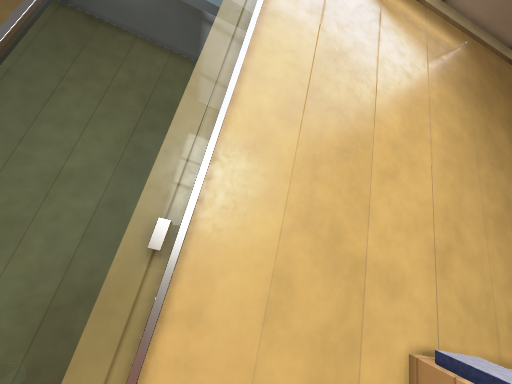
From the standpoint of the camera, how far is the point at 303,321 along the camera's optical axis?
0.532 metres

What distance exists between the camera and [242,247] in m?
0.529

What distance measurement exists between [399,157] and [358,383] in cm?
74.9

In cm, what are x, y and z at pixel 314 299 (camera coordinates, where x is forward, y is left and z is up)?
(55.5, -16.1, -29.6)

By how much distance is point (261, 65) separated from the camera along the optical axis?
0.686 m

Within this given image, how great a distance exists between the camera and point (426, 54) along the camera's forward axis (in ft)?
3.344

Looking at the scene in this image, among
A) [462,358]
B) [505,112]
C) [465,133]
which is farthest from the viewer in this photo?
[505,112]

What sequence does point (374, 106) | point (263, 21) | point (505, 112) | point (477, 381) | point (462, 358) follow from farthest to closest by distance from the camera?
point (505, 112) > point (374, 106) > point (263, 21) > point (462, 358) > point (477, 381)

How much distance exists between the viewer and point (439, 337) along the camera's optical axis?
650 millimetres

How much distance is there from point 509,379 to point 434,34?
1477 mm

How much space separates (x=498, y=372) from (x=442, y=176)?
63.8cm

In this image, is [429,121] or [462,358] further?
[429,121]

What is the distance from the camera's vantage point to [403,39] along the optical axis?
987 millimetres

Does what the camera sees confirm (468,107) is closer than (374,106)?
No

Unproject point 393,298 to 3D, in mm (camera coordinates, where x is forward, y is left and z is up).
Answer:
(632, -431, -333)

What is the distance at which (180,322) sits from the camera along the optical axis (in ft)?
1.479

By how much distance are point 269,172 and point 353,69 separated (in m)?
0.611

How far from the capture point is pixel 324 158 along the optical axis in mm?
676

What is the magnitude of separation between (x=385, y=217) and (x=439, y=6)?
1.354 metres

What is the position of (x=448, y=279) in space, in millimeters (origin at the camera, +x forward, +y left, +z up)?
(718, -685, -312)

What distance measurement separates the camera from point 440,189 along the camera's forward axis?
816mm

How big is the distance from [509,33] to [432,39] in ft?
2.144
